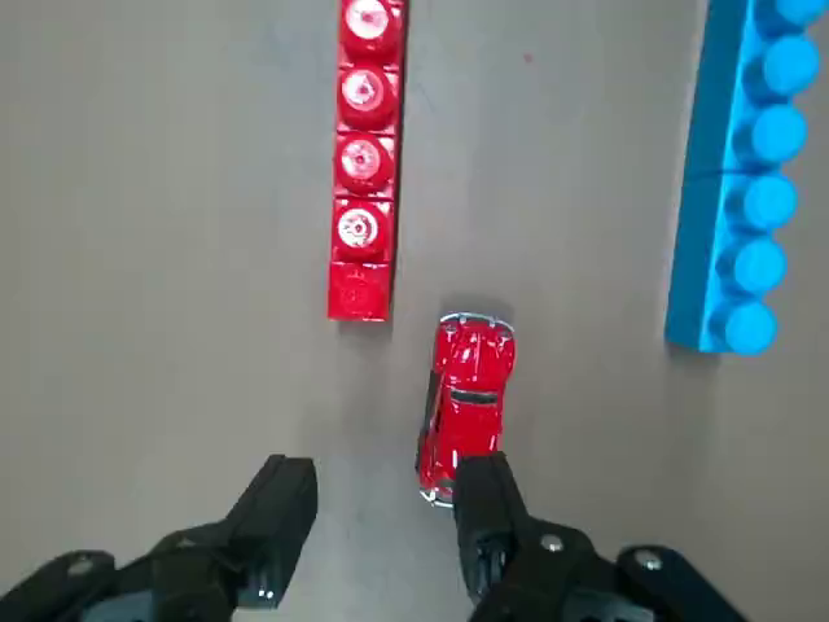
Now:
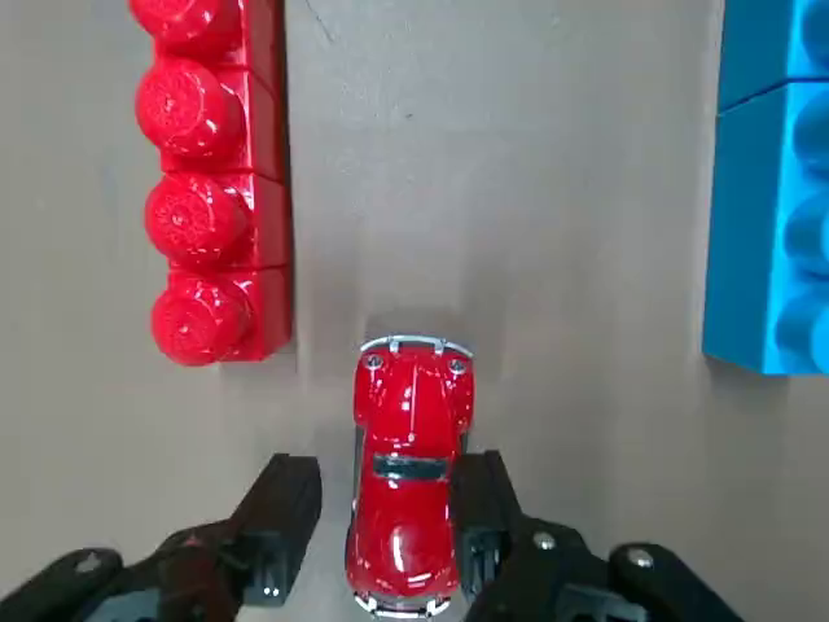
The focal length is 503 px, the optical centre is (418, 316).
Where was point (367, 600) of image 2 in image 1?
[428, 493]
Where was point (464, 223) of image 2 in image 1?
[512, 240]
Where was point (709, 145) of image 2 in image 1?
[676, 200]
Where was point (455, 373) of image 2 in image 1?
[503, 340]
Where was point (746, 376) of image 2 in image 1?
[691, 353]
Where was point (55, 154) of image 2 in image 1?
[236, 172]
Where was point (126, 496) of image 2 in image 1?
[260, 414]
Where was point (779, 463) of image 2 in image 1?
[707, 415]
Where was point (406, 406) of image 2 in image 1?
[471, 359]
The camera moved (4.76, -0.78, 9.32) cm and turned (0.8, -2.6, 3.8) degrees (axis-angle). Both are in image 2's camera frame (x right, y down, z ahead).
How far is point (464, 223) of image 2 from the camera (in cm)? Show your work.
Match in image 1: (512, 240)
Lens distortion: small
Without the rotation = (512, 240) rotated by (-0.8, 2.6, -3.8) degrees = (531, 240)
Parallax in x = 531 - 464 = 67 px
Pixels from centre = 531 - 418 = 113 px
Depth = (focal length * move right - pixels from centre * move ahead) / parallax = (503 * 4.76 - 113 * 9.32) / 67 = (2394.28 - 1053.16) / 67 = 1341.12 / 67 = 20.0 cm
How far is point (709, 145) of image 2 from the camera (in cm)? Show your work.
Match in image 1: (676, 200)
Lens distortion: small
Without the rotation = (676, 200) rotated by (-0.8, 2.6, -3.8) degrees = (696, 187)
Parallax in y = 187 - 145 = 42 px
Pixels from centre = 187 - 316 = -129 px
Depth = (focal length * move down - pixels from centre * move ahead) / parallax = (503 * (-0.78) - (-129) * 9.32) / 42 = (-392.34 - (-1202.28)) / 42 = 809.94 / 42 = 19.3 cm
